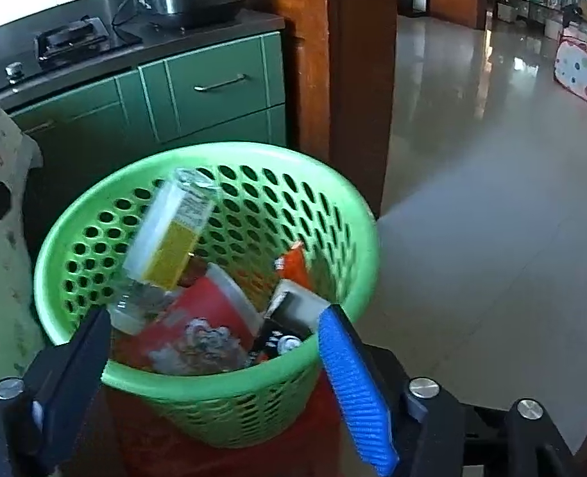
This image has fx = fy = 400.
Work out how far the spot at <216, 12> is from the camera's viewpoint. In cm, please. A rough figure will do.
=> ~86 centimeters
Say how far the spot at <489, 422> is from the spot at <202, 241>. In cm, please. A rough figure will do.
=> ~41 centimeters
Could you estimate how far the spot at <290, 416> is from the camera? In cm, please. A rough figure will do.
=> ~37 centimeters
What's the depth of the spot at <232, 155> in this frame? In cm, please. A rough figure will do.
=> ~39 centimeters
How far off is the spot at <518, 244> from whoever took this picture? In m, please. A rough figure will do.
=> ~1.37 meters
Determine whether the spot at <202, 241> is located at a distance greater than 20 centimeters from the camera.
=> yep
